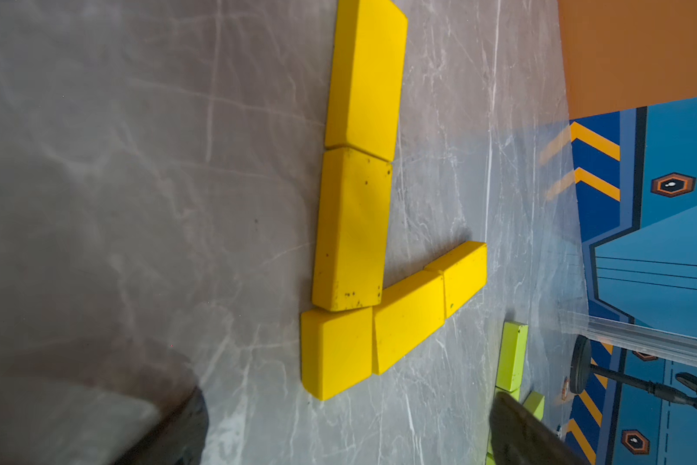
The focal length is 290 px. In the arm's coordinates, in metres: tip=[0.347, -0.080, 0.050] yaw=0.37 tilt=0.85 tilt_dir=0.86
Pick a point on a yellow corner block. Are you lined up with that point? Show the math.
Yellow corner block: pixel (336, 348)
Where the gripper would land if lowered vertically: (305, 378)
Gap right in the image ~ 0.011 m
Gap up in the image ~ 0.009 m
Image right, in the arm's axes = (cos(yaw), sin(yaw)) = (cos(0.37), sin(0.37)) = (0.932, 0.362)
Image up, in the arm's axes = (-sin(yaw), cos(yaw)) = (-0.362, 0.932)
Move = gap right * image right + gap up * image up = 0.011 * (0.932, 0.362) + 0.009 * (-0.362, 0.932) = (0.007, 0.012) m
Target = tip + move = (0.347, -0.080) + (0.007, 0.012) = (0.354, -0.068) m
Length of the move = sqrt(0.007**2 + 0.012**2) = 0.014 m
Lined up (within 0.02 m)? 0.014 < 0.02, so yes
